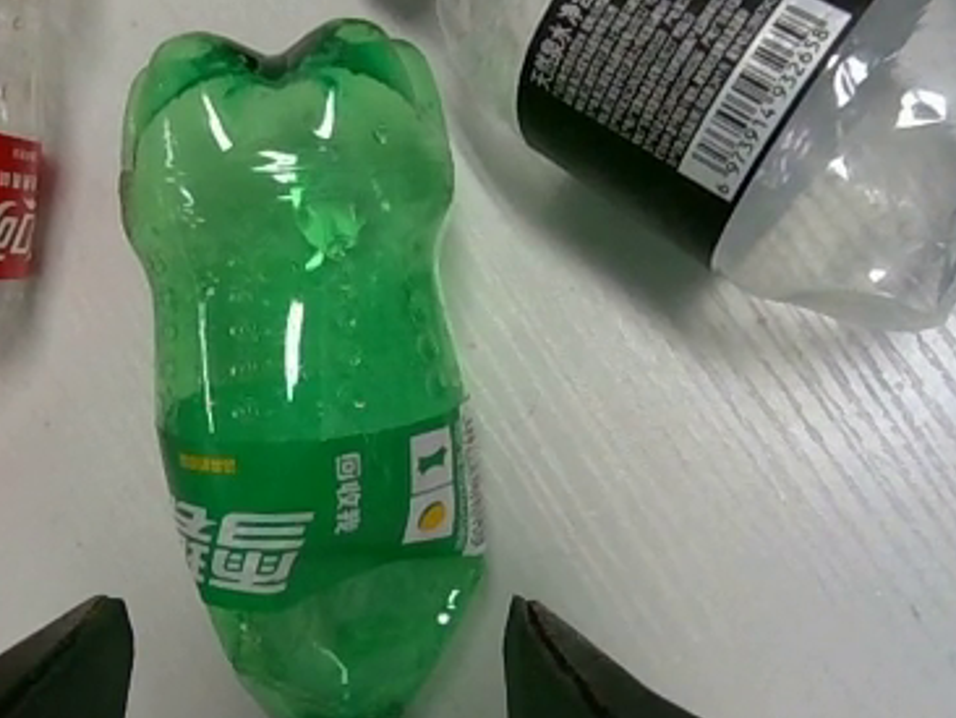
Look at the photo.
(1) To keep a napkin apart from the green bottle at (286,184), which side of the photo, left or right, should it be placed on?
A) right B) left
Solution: A
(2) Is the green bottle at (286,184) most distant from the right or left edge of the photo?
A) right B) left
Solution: A
